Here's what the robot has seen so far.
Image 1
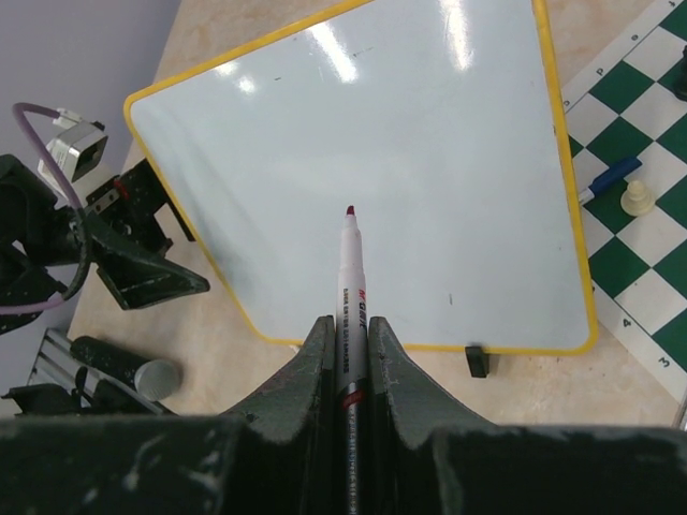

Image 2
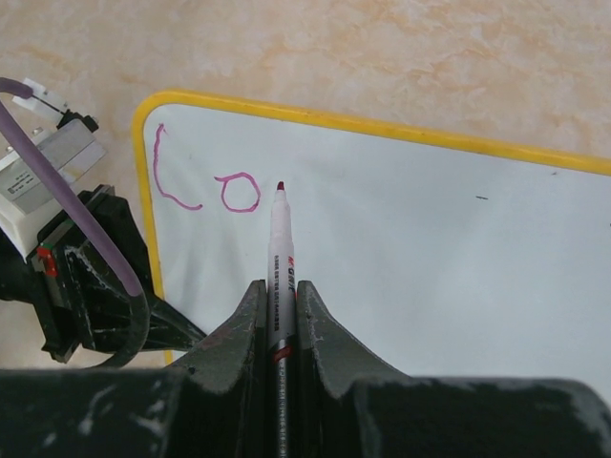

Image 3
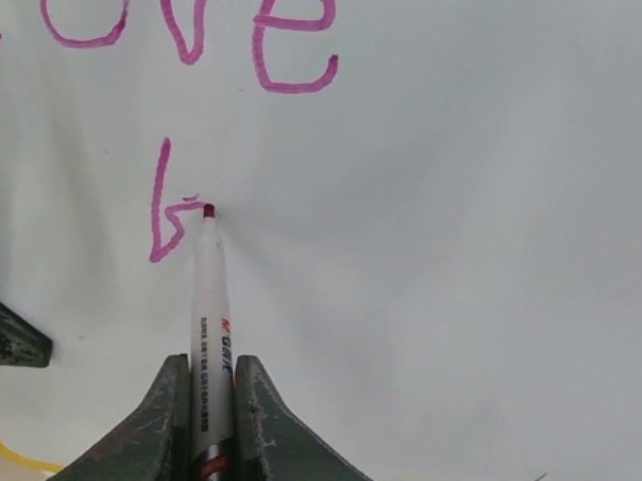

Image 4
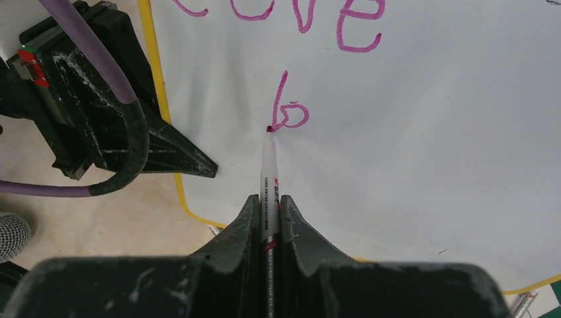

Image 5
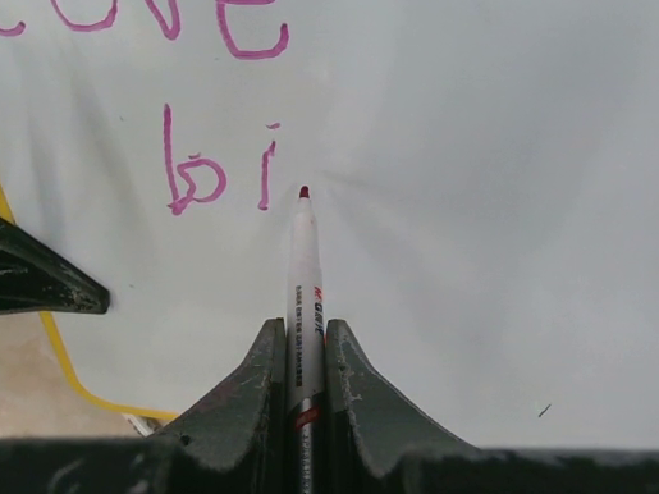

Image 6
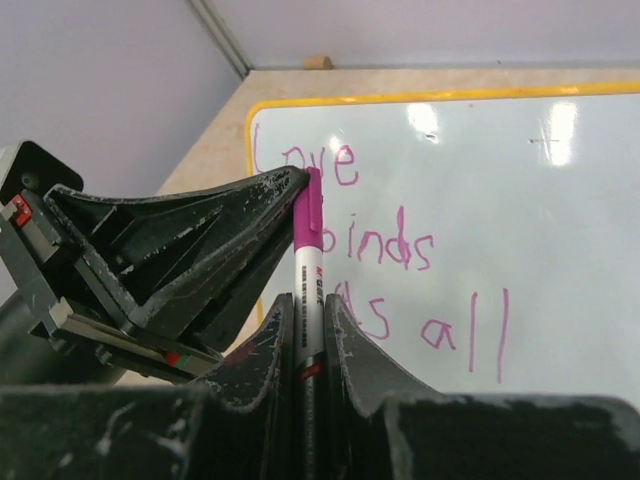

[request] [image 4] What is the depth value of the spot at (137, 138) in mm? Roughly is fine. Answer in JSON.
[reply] {"estimate_mm": 129}
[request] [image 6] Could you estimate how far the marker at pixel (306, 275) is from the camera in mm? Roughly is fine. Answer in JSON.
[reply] {"estimate_mm": 140}
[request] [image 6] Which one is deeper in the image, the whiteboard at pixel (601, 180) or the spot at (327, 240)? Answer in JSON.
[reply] {"estimate": "spot at (327, 240)"}
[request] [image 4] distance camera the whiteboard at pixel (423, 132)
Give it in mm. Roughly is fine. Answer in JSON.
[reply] {"estimate_mm": 169}
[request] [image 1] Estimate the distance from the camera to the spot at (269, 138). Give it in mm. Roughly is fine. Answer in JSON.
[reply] {"estimate_mm": 354}
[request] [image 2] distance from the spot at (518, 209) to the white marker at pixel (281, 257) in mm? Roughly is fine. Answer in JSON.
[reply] {"estimate_mm": 131}
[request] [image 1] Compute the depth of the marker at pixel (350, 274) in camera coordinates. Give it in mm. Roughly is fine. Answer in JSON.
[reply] {"estimate_mm": 151}
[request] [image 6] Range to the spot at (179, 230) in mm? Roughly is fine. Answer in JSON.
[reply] {"estimate_mm": 176}
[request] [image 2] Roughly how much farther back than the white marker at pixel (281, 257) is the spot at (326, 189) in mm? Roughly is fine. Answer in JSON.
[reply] {"estimate_mm": 72}
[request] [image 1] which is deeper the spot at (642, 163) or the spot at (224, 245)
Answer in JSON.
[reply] {"estimate": "spot at (224, 245)"}
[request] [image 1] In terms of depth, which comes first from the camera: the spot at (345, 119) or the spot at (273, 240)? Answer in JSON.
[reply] {"estimate": "spot at (345, 119)"}
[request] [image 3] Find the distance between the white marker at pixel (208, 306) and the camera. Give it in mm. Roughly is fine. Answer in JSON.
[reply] {"estimate_mm": 149}
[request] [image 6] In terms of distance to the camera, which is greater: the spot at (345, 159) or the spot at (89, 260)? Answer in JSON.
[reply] {"estimate": "spot at (345, 159)"}
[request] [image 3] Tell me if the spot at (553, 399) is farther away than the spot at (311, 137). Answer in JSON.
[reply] {"estimate": true}
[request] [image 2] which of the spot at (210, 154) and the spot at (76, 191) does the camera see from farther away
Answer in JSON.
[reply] {"estimate": "spot at (76, 191)"}
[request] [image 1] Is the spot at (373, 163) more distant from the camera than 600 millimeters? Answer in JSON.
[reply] {"estimate": false}
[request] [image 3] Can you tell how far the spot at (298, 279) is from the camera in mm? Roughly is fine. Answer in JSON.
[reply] {"estimate_mm": 205}
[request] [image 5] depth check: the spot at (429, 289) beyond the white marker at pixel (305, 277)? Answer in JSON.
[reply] {"estimate": true}
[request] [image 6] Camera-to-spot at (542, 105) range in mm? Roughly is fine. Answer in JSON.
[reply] {"estimate_mm": 237}
